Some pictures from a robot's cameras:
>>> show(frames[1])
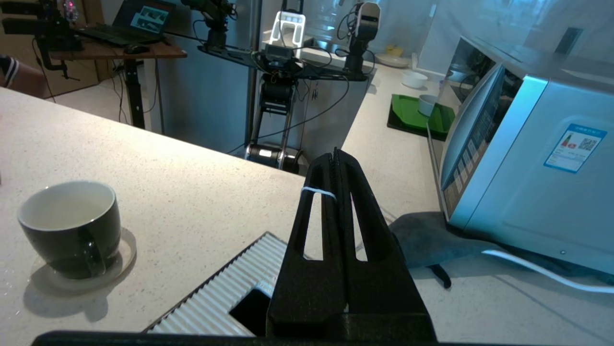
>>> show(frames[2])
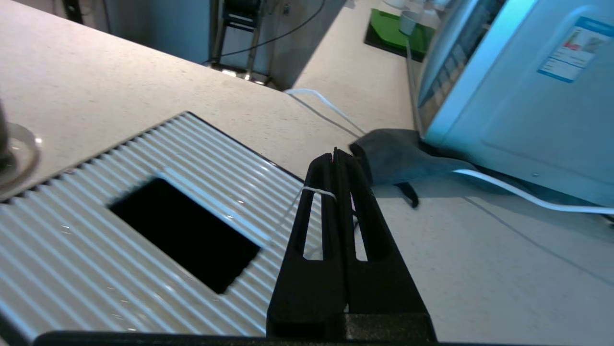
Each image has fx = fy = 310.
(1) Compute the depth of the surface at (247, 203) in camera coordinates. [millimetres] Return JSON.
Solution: {"answer_mm": 162}
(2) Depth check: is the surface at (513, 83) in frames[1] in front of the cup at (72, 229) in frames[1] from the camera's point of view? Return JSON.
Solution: {"answer": false}
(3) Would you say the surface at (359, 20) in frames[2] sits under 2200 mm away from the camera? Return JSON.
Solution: {"answer": true}
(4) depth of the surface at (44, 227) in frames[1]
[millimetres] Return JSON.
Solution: {"answer_mm": 347}
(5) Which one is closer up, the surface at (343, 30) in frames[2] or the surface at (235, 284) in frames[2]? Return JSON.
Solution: {"answer": "surface at (235, 284) in frames[2]"}
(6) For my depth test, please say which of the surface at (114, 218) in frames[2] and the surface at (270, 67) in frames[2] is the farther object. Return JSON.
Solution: {"answer": "surface at (270, 67) in frames[2]"}
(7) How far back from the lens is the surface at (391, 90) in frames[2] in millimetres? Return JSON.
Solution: {"answer_mm": 656}
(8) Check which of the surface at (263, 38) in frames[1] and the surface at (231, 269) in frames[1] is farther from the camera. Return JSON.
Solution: {"answer": "surface at (263, 38) in frames[1]"}
